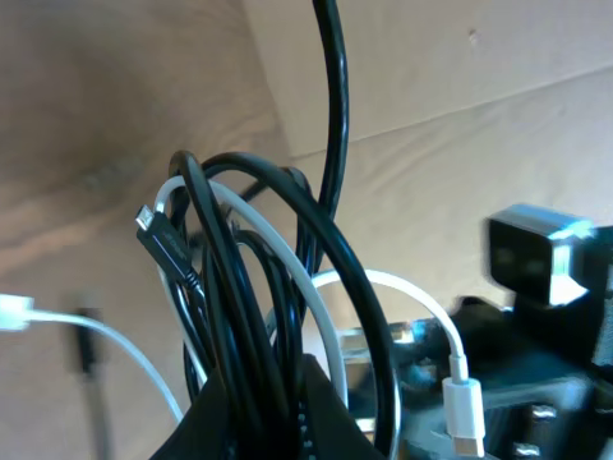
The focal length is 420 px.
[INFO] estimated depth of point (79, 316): 30.5 cm
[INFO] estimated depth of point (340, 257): 10.2 cm
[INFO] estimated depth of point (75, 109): 34.4 cm
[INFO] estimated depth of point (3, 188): 26.8 cm
